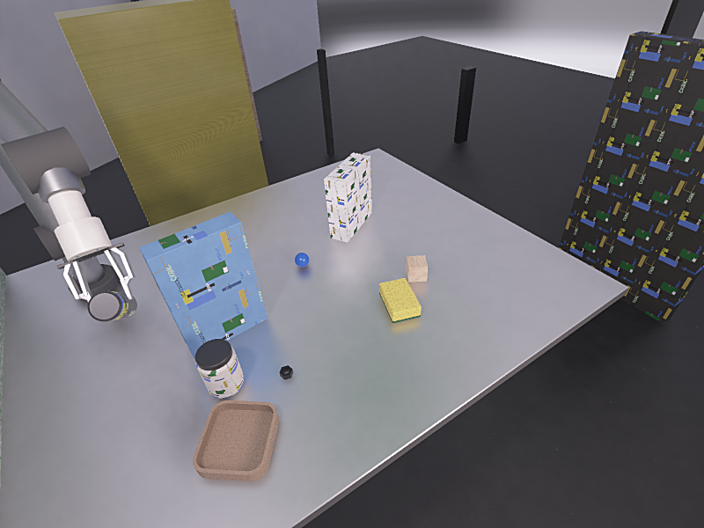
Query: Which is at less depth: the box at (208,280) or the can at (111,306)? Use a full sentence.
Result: Measured from the camera, the closer of the box at (208,280) and the can at (111,306) is the can.
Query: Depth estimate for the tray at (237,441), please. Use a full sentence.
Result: Looking through the camera, the tray at (237,441) is about 79.5 cm away.
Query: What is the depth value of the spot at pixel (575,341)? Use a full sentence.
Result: The camera is separated from the spot at pixel (575,341) by 171.8 cm.
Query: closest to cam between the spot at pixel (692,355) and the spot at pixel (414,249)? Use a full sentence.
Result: In the depth comparison of the spot at pixel (692,355) and the spot at pixel (414,249), the closer one is the spot at pixel (414,249).
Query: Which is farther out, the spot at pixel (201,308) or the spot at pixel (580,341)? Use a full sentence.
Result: Depth comparison of the spot at pixel (201,308) and the spot at pixel (580,341): the farther is the spot at pixel (580,341).
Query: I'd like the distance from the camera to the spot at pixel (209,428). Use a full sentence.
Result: The depth of the spot at pixel (209,428) is 80.3 cm.
